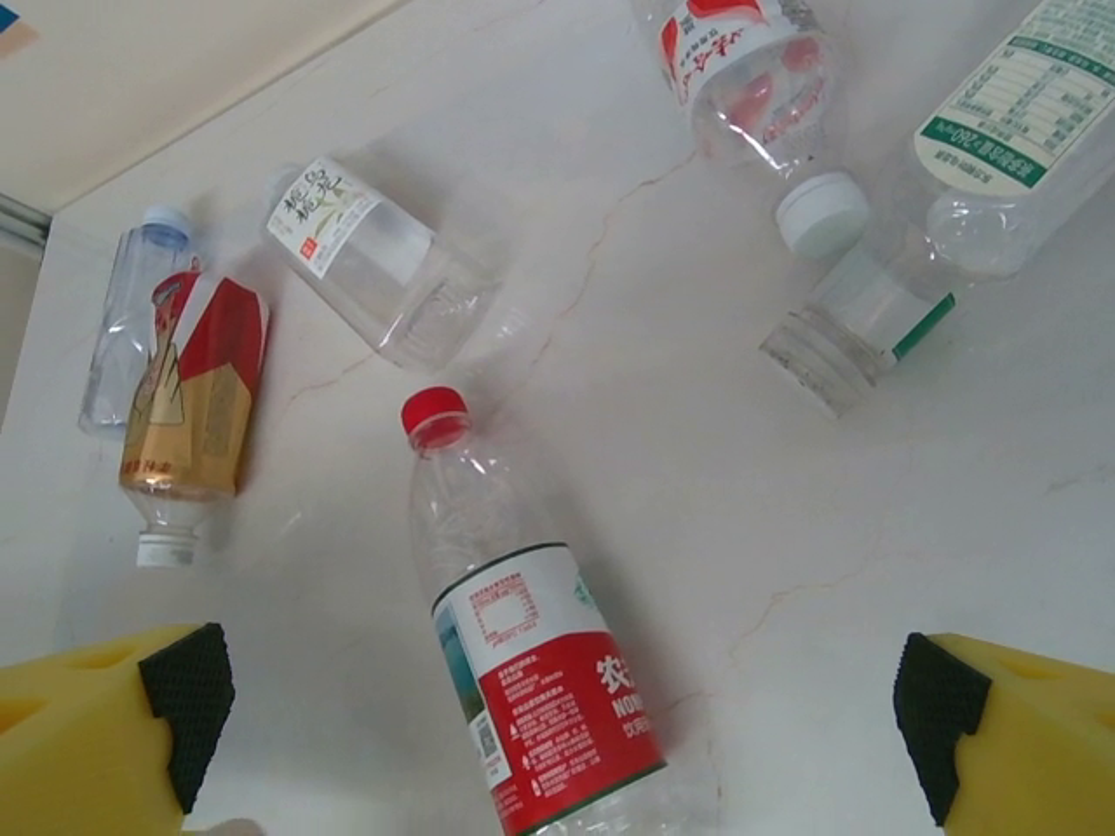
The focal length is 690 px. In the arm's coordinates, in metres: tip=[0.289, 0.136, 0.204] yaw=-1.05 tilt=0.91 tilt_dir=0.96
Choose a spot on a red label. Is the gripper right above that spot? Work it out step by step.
Red label: pixel (183, 410)
Where the gripper would land: (811, 657)
Error right in the picture ~ -0.329 m
Error up in the picture ~ 0.137 m
Picture right, in the arm's axes = (cos(yaw), sin(yaw)) = (cos(-1.05), sin(-1.05)) = (0.498, -0.867)
Picture up, in the arm's axes = (-sin(yaw), cos(yaw)) = (0.867, 0.498)
Move = error right * picture right + error up * picture up = -0.329 * (0.498, -0.867) + 0.137 * (0.867, 0.498) = (-0.045, 0.353) m
New position = tip + move = (0.289, 0.136) + (-0.045, 0.353) = (0.244, 0.489) m
Distance to move = sqrt((-0.045)**2 + 0.353**2) = 0.356 m
Lined up (within 0.02 m)? 0.356 >= 0.02, so no
